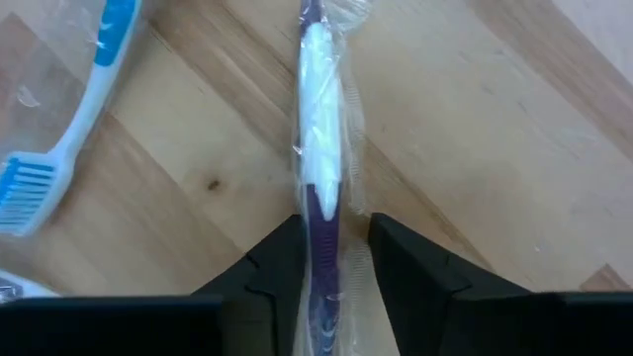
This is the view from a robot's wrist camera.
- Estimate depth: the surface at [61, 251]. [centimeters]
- That's 10.8 cm.
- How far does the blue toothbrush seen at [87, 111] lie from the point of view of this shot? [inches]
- I'd estimate 4.0 in.
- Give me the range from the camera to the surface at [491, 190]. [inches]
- The surface at [491, 190] sits about 4.0 in away.
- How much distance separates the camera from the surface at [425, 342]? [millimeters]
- Estimated at 67 mm.
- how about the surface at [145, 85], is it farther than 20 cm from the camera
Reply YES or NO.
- NO.
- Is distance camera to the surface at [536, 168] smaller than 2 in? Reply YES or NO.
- NO.
